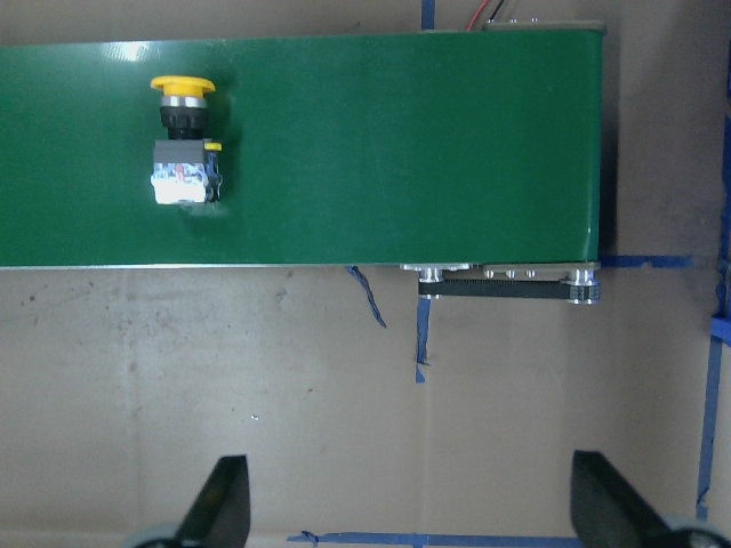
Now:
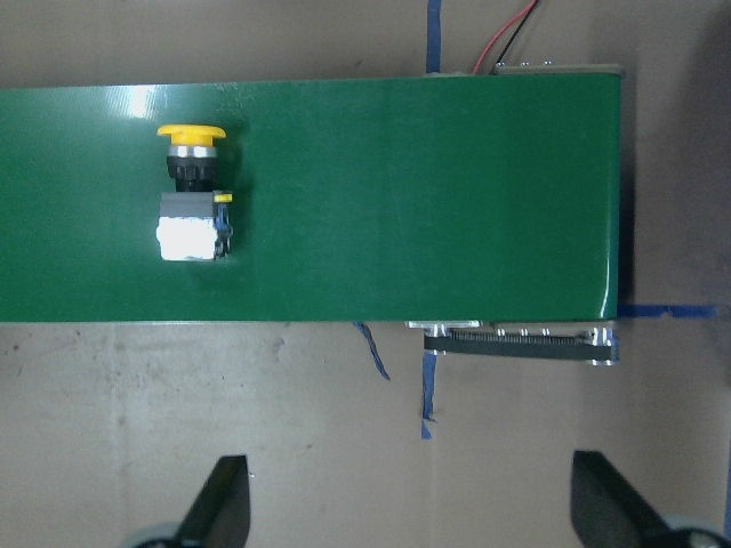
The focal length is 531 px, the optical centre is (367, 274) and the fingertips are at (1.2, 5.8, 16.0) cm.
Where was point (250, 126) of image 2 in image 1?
[238, 80]
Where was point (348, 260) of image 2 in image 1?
[330, 207]
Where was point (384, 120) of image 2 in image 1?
[363, 74]
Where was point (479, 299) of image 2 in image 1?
[455, 243]
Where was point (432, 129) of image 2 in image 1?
[408, 83]
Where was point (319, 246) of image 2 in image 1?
[302, 193]
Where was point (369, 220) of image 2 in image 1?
[349, 169]
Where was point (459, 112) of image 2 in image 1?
[435, 67]
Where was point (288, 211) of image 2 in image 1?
[274, 161]
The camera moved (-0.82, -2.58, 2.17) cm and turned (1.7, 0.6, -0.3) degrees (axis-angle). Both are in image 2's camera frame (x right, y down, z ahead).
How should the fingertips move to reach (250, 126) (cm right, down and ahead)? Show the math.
Same point in image 1: (238, 80)
Lens distortion: small
Corrected for the turn = (238, 80) rotated by (-1.7, -0.6, 0.3) degrees = (234, 97)
Disparity in y = 97 - 126 = -29 px
Pixels from centre = 97 - 274 = -177 px
Depth = (focal length × move down - pixels from centre × move ahead) / disparity = (531 × (-2.58) - (-177) × 2.17) / (-29) = (-1369.98 - (-384.09)) / (-29) = -985.89 / (-29) = 34.0 cm
Right of the camera = (x - centre x) × depth / focal length = (250 - 367) × 34.0 / 531 = -7.5 cm
Down from the camera = (y - centre y) × depth / focal length = (126 - 274) × 34.0 / 531 = -9.5 cm
Offset = (right, down, depth) - fingertips = (-7.5, -9.5, 34.0) - (1.2, 5.8, 16.0) = (-8.7, -15.3, 18.0) cm
If I closed now, would that point be between the fingertips? no
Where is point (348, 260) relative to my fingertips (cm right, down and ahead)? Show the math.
Same point in image 1: (330, 207)
Lens distortion: small
Corrected for the turn = (330, 207) rotated by (-1.7, -0.6, 0.3) degrees = (325, 223)
Disparity in y = 223 - 260 = -37 px
Pixels from centre = 223 - 274 = -51 px
Depth = (focal length × move down - pixels from centre × move ahead) / disparity = (531 × (-2.58) - (-51) × 2.17) / (-37) = (-1369.98 - (-110.67)) / (-37) = -1259.31 / (-37) = 34.0 cm
Right of the camera = (x - centre x) × depth / focal length = (348 - 367) × 34.0 / 531 = -1.2 cm
Down from the camera = (y - centre y) × depth / focal length = (260 - 274) × 34.0 / 531 = -0.9 cm
Offset = (right, down, depth) - fingertips = (-1.2, -0.9, 34.0) - (1.2, 5.8, 16.0) = (-2.4, -6.7, 18.0) cm
If I closed now, would that point be between the fingertips? no
